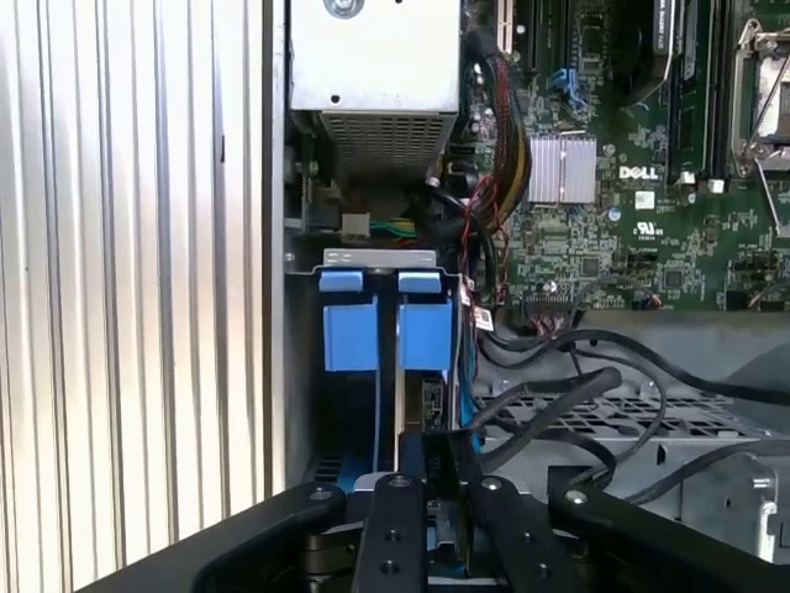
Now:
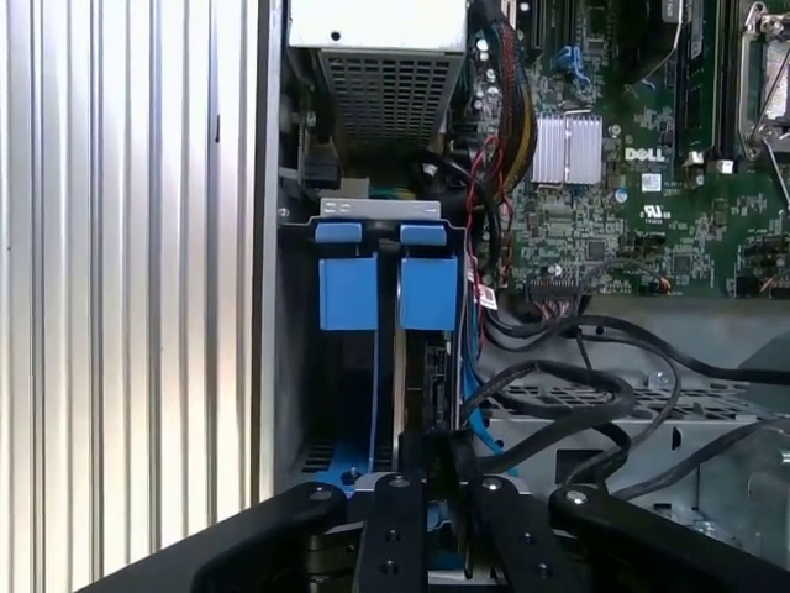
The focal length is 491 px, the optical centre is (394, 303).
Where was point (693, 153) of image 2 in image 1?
[685, 173]
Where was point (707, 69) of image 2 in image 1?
[700, 91]
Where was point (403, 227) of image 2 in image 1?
[401, 276]
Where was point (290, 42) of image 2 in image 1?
[292, 106]
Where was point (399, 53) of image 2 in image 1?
[395, 113]
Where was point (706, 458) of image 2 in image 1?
[688, 476]
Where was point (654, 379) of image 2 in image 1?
[646, 389]
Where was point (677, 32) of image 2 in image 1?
[667, 63]
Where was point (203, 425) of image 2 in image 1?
[215, 435]
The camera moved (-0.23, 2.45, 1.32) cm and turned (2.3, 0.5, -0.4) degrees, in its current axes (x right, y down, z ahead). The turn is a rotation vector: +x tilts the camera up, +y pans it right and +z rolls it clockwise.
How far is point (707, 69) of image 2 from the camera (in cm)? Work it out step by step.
In image 1: (700, 91)
Lens distortion: small
With the camera's turn undone = (700, 91) rotated by (-2.3, -0.5, 0.4) degrees = (691, 117)
Shift in y = 117 − 69 = 48 px
Pixels from centre = 117 − 303 = -186 px
Depth = (focal length × move down − pixels from centre × move ahead) ÷ shift = (491 × 2.45 − (-186) × 1.32) ÷ 48 = (1202.95 − (-245.52)) ÷ 48 = 1448.47 ÷ 48 = 30.2 cm
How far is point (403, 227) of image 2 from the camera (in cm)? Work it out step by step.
In image 1: (401, 276)
Lens distortion: small
With the camera's turn undone = (401, 276) rotated by (-2.3, -0.5, 0.4) degrees = (397, 296)
Shift in y = 296 − 227 = 69 px
Pixels from centre = 296 − 303 = -7 px
Depth = (focal length × move down − pixels from centre × move ahead) ÷ shift = (491 × 2.45 − (-7) × 1.32) ÷ 69 = (1202.95 − (-9.24)) ÷ 69 = 1212.19 ÷ 69 = 17.6 cm
